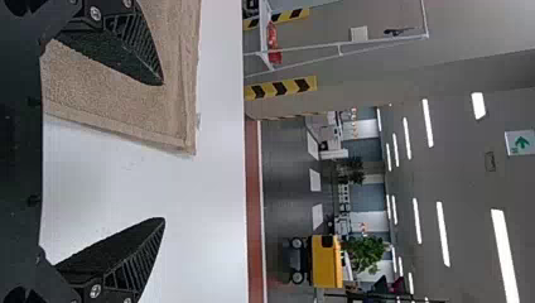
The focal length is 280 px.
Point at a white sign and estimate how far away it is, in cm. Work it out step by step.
Pixel: (520, 138)
Opposite edges: (519, 131), (521, 154)
Size in pixels = sqrt((521 - 519)^2 + (154 - 131)^2) = 23 px
Physical size: about 20.8 cm
Depth = focal length * physical size / size in pixels = 280 * 20.8 / 23 = 253.2 cm
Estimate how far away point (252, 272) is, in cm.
272.5
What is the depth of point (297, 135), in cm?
552.0
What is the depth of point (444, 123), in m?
4.92
